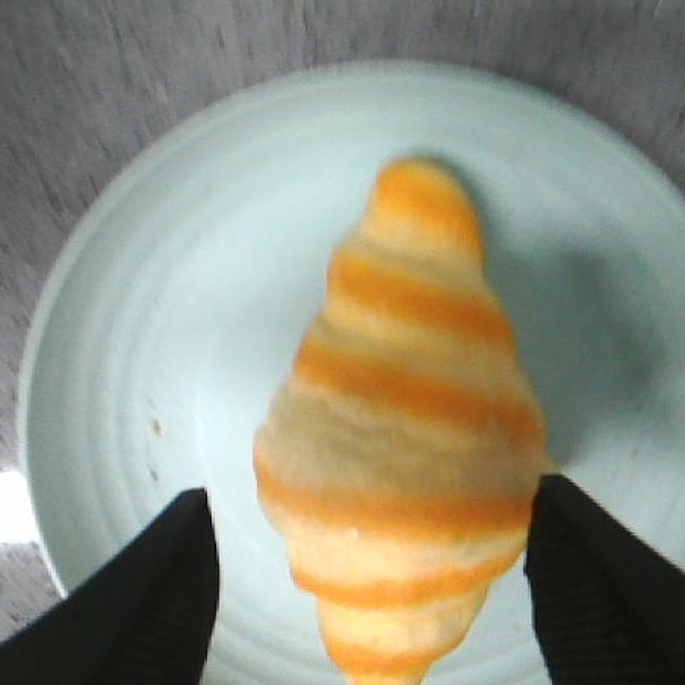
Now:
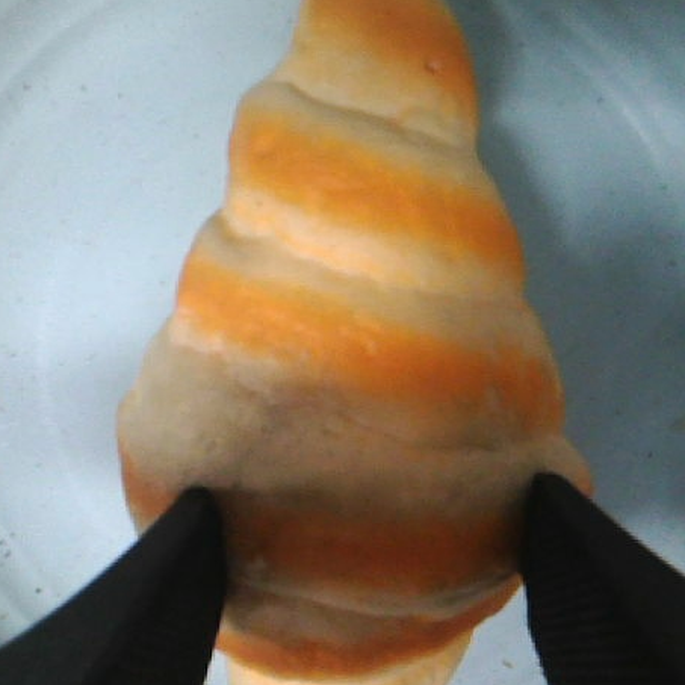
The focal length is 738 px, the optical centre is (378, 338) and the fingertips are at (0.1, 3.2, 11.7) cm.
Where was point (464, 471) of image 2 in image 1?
[473, 470]
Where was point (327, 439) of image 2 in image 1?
[390, 448]
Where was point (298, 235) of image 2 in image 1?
[372, 327]
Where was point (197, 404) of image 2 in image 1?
[311, 429]
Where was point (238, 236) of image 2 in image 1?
[335, 328]
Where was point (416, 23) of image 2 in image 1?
[442, 203]
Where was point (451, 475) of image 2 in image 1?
[464, 472]
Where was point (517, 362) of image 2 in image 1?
[510, 402]
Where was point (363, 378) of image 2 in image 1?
[411, 413]
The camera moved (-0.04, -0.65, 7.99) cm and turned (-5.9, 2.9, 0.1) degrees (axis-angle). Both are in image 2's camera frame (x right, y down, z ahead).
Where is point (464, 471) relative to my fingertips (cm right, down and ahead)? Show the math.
Same point in image 1: (473, 470)
Lens distortion: small
Corrected for the turn = (473, 470) rotated by (5.9, -2.9, -0.1) degrees = (434, 392)
Parallax in y = 392 − 471 = -79 px
Pixels from centre = 392 − 338 = 54 px
Depth = (focal length × move down − pixels from centre × move ahead) ÷ parallax = (738 × (-0.65) − 54 × 7.99) ÷ (-79) = (-479.7 − 431.46) ÷ (-79) = -911.16 ÷ (-79) = 11.5 cm
Right of the camera = (x − centre x) × depth ÷ focal length = (464 − 378) × 11.5 ÷ 738 = 1.3 cm
Down from the camera = (y − centre y) × depth ÷ focal length = (471 − 338) × 11.5 ÷ 738 = 2.1 cm
From the fingertips = (right, down, depth) − fingertips = (1.3, 2.1, 11.5) − (0.1, 3.2, 11.7) = (1.2, -1.1, -0.2) cm
Would the fingertips close on that exact spot? maybe
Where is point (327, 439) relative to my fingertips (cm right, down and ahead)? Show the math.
Same point in image 1: (390, 448)
Lens distortion: small
Corrected for the turn = (390, 448) rotated by (5.9, -2.9, -0.1) degrees = (353, 371)
Parallax in y = 371 − 439 = -68 px
Pixels from centre = 371 − 338 = 33 px
Depth = (focal length × move down − pixels from centre × move ahead) ÷ parallax = (738 × (-0.65) − 33 × 7.99) ÷ (-68) = (-479.7 − 263.67) ÷ (-68) = -743.37 ÷ (-68) = 10.9 cm
Right of the camera = (x − centre x) × depth ÷ focal length = (327 − 378) × 10.9 ÷ 738 = -0.8 cm
Down from the camera = (y − centre y) × depth ÷ focal length = (439 − 338) × 10.9 ÷ 738 = 1.5 cm
From the fingertips = (right, down, depth) − fingertips = (-0.8, 1.5, 10.9) − (0.1, 3.2, 11.7) = (-0.9, -1.7, -0.8) cm
Would the fingertips close on that exact spot? no
